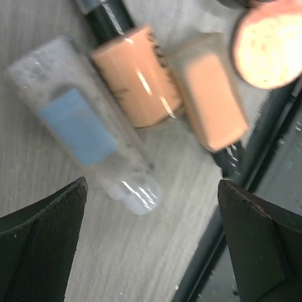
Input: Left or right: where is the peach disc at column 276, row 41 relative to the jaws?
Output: Right
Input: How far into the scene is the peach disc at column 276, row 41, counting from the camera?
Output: 16.0 centimeters
